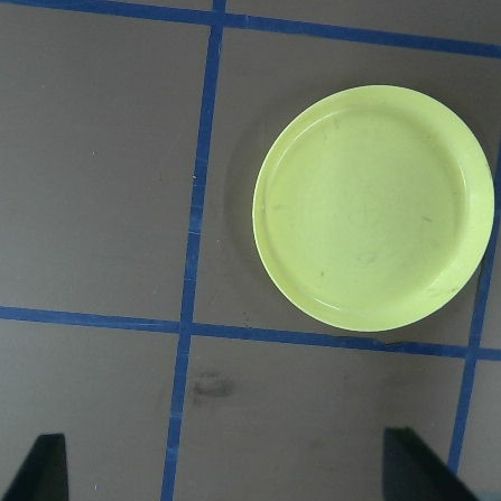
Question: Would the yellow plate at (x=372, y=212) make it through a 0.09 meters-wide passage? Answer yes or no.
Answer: No

